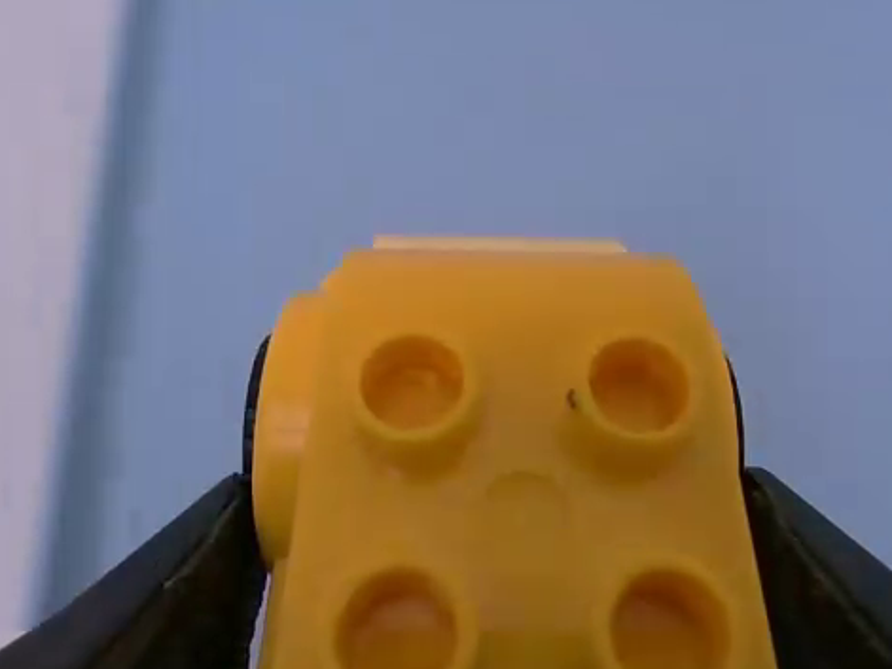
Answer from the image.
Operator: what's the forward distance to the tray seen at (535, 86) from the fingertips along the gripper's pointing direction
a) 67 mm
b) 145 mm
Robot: b) 145 mm
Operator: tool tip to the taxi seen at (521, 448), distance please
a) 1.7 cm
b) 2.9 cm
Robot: b) 2.9 cm
